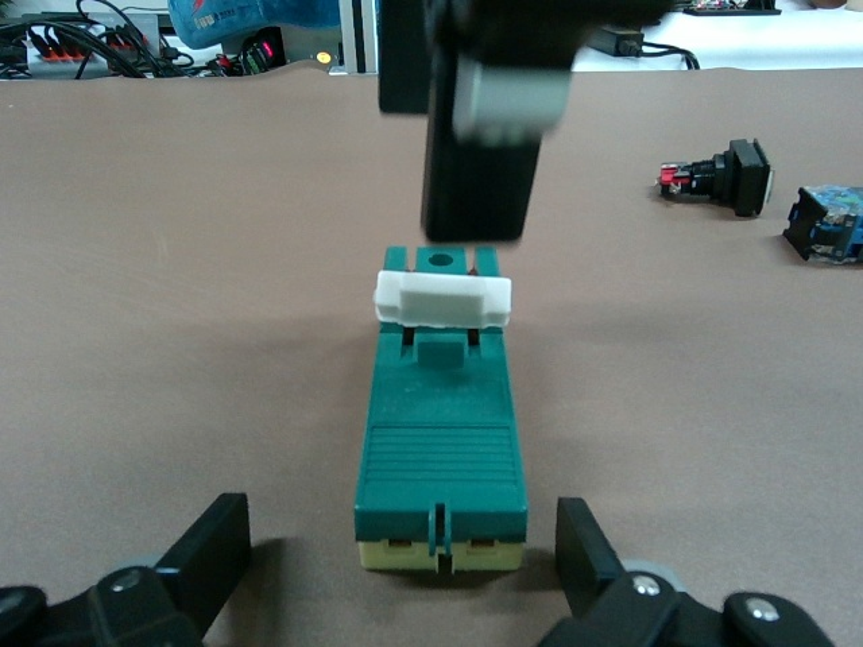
**Work out how much the end effector should move sideways and vertically to point at the switch at column 437, row 445. Answer in cm.**
right by 1.1, up by 3.3

**distance from camera to the switch at column 437, row 445 in cm?**
14.2

